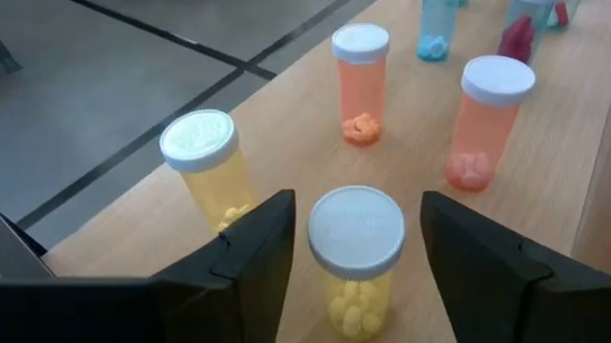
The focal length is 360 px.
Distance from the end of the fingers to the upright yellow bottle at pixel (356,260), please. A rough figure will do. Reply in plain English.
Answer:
Distance from the claw tips to the upright yellow bottle at pixel (356,260) is estimated at 2 cm.
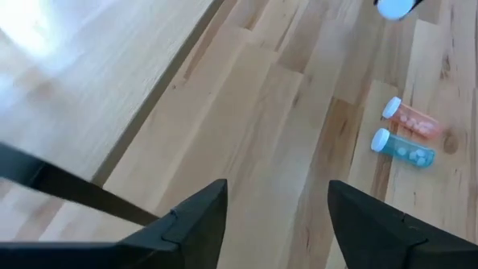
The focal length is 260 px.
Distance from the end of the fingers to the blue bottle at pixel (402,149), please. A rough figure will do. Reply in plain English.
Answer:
Distance from the claw tips to the blue bottle at pixel (402,149) is estimated at 24 cm.
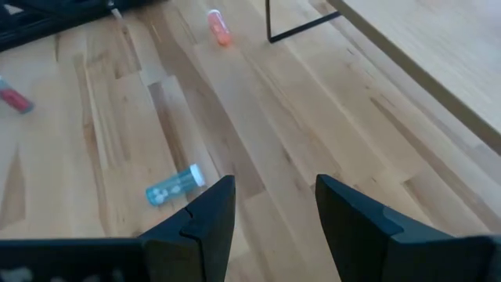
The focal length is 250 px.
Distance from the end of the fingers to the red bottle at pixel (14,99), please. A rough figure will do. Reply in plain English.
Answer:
Distance from the claw tips to the red bottle at pixel (14,99) is estimated at 44 cm.
